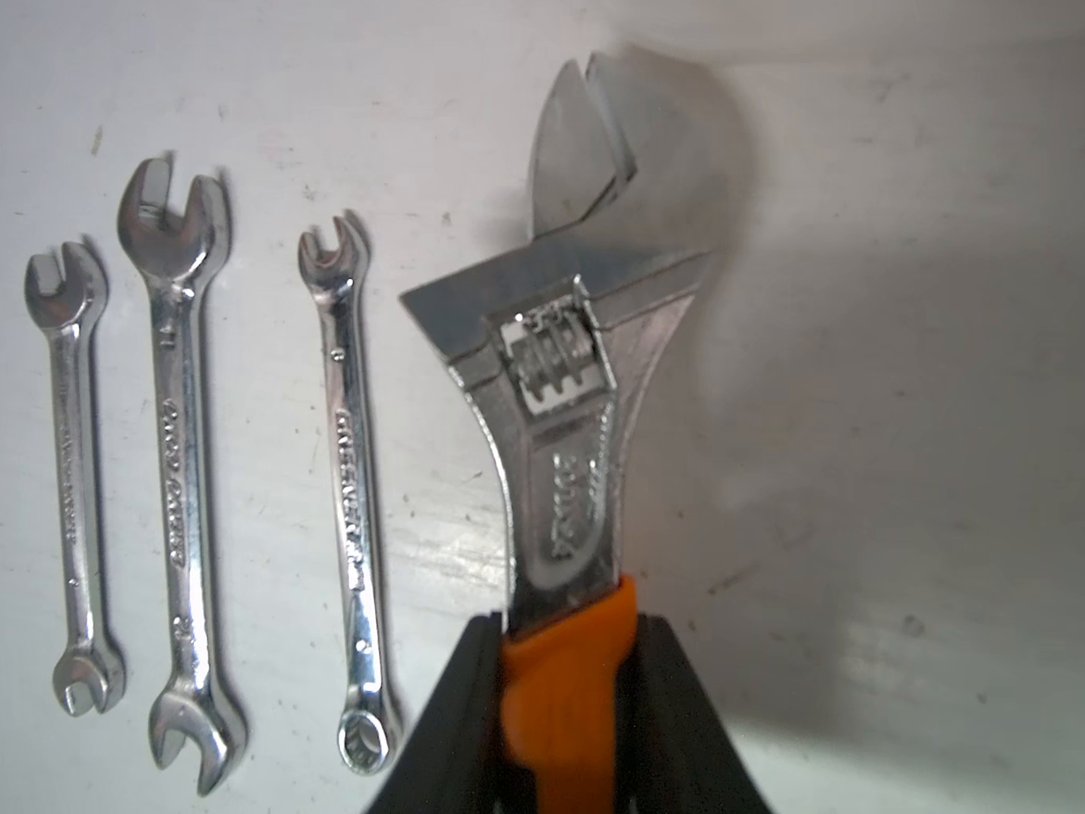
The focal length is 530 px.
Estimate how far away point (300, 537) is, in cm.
12.9
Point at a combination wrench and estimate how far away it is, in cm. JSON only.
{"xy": [178, 250], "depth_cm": 13.0}
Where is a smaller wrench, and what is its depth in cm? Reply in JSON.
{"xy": [68, 299], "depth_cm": 14.0}
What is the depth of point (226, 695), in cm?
13.7
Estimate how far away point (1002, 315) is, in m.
0.09
